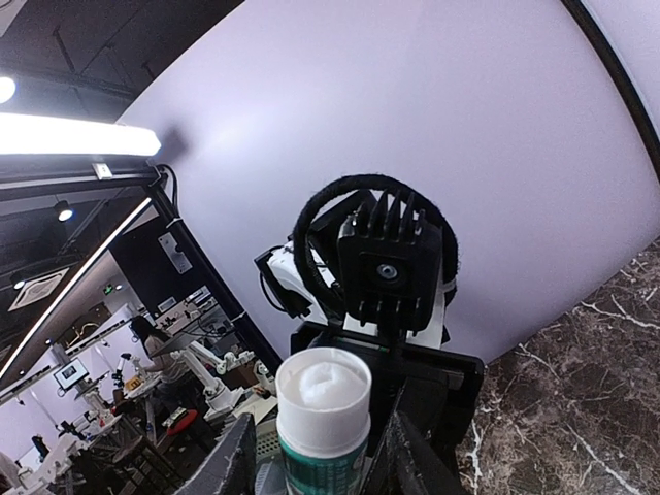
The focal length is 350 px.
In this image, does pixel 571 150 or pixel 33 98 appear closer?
pixel 571 150

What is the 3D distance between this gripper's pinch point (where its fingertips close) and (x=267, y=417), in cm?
77.5

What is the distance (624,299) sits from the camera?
488 mm

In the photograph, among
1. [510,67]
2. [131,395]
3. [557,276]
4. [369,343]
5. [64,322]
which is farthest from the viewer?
[64,322]

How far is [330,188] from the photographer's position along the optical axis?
14.3cm

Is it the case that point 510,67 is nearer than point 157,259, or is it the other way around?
point 510,67

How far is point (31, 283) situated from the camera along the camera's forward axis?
359.1cm

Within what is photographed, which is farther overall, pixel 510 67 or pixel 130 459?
pixel 130 459

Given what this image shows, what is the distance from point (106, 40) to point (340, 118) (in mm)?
2813

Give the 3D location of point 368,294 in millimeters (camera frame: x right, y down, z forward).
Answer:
(19, 18, 137)

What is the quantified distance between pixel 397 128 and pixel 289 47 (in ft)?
0.897

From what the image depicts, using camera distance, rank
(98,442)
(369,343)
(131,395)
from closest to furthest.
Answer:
1. (369,343)
2. (98,442)
3. (131,395)

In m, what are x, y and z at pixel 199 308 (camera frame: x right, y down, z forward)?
(-0.327, 0.164, 0.912)

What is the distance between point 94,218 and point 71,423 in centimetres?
265.0

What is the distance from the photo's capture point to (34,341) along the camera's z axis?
12.853 ft

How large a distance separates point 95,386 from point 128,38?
10.339ft

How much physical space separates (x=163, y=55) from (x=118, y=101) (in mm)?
623

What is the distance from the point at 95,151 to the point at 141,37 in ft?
9.342

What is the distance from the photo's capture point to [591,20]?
1.612 ft

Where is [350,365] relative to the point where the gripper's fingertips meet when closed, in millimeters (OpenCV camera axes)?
(6, -25, -15)

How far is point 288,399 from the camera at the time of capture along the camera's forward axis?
7.2 cm

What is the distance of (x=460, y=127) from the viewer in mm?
614

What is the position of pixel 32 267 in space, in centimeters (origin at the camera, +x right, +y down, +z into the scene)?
(-385.7, 25.8, 365.0)

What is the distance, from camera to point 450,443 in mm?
165

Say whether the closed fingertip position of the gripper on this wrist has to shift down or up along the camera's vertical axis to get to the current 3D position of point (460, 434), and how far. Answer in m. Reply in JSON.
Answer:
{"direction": "down", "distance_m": 0.049}

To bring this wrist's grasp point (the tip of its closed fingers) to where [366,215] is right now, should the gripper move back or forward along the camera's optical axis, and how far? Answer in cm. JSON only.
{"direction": "forward", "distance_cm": 3.0}

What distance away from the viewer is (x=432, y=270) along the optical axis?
0.118 metres
